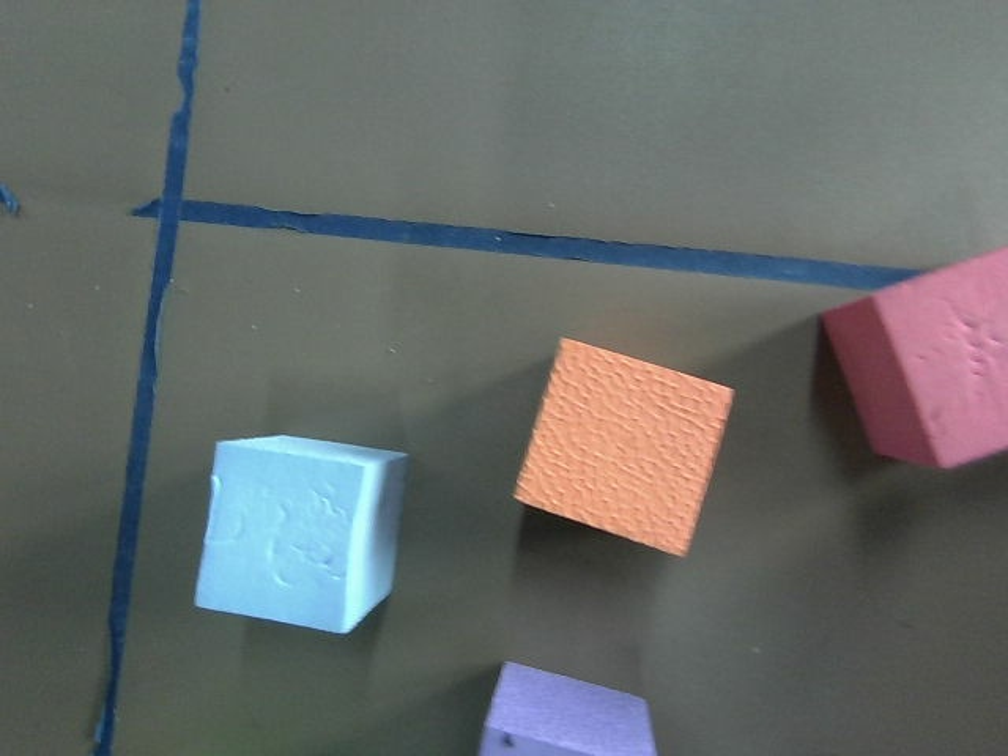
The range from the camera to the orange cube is 25.0 cm.
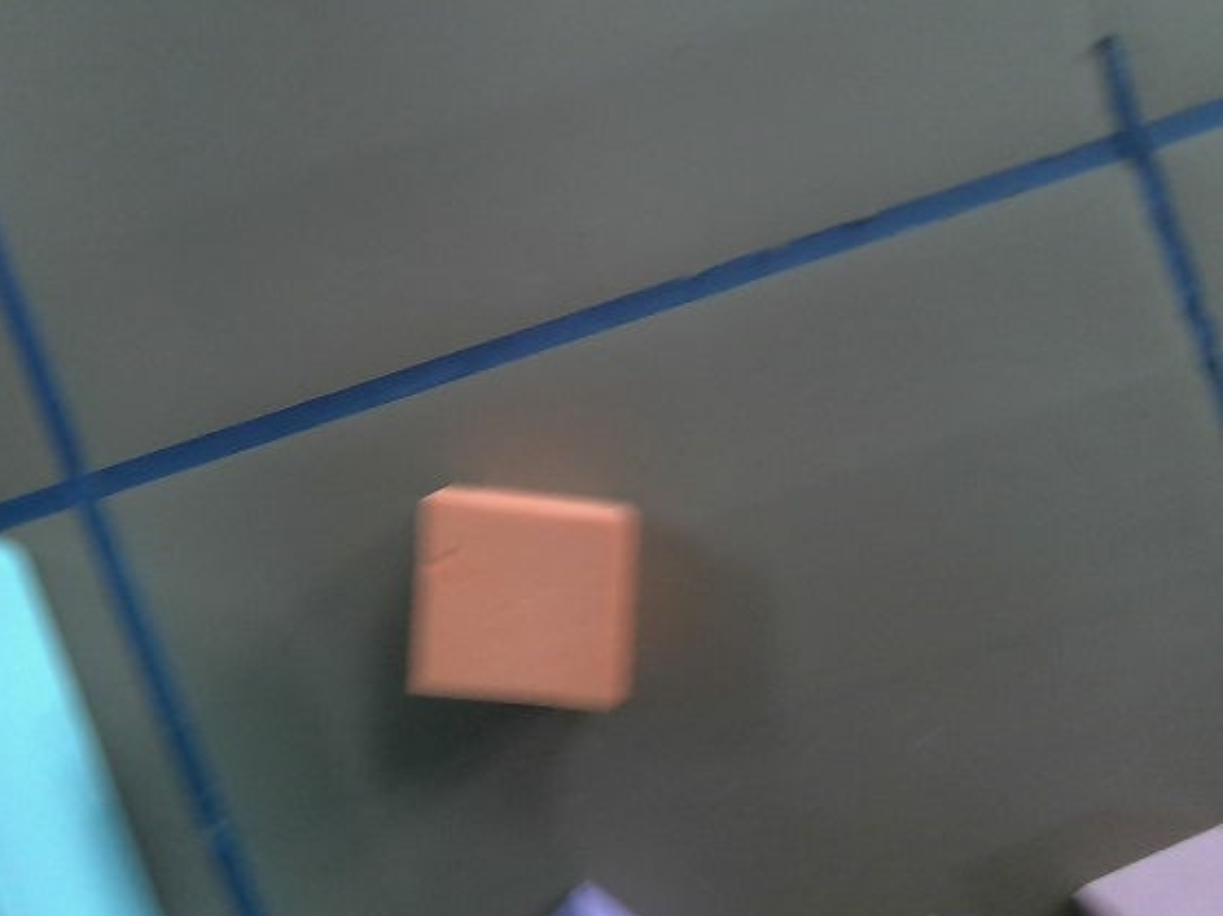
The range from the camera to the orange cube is 31.0 cm.
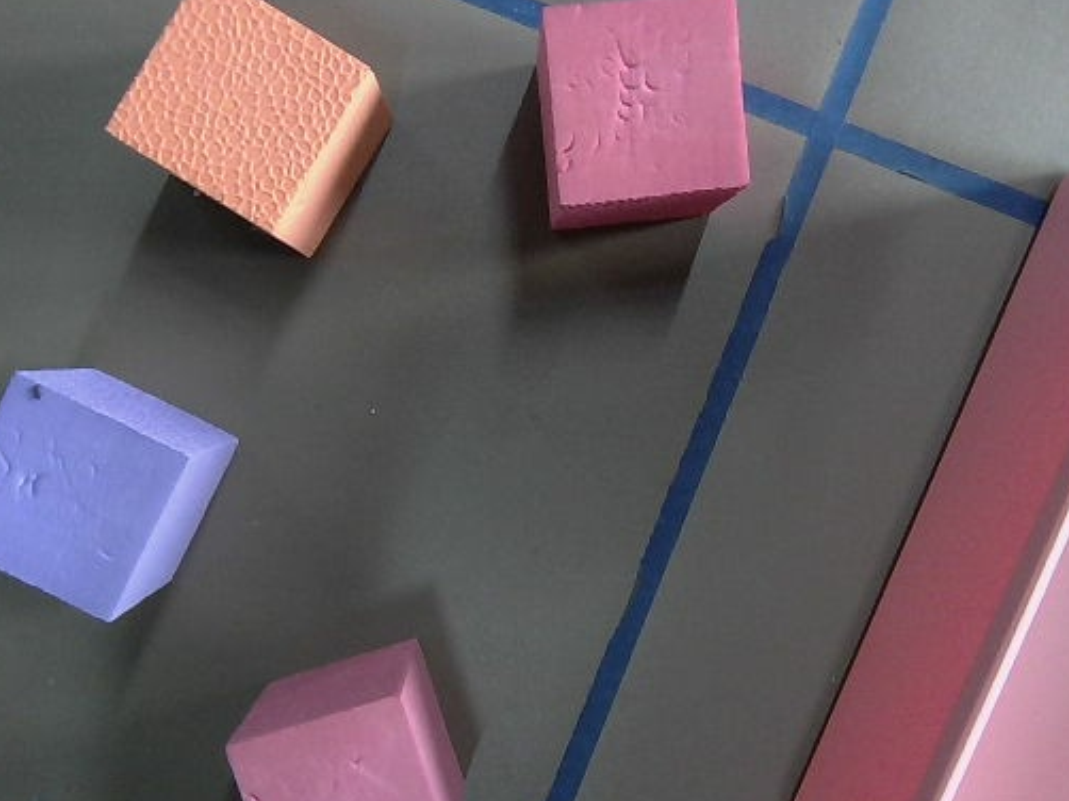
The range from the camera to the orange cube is 30.2 cm.
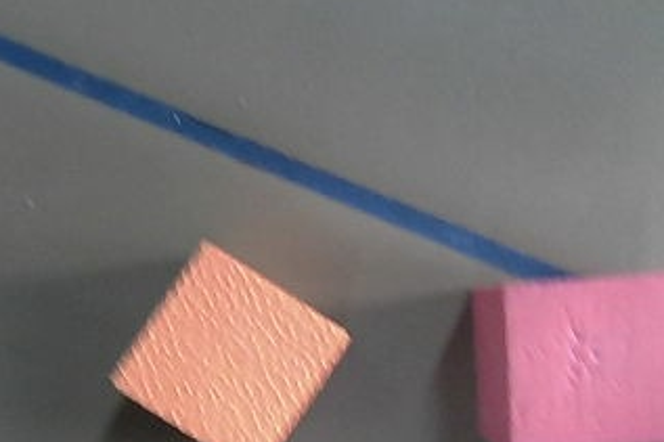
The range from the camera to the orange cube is 33.2 cm.
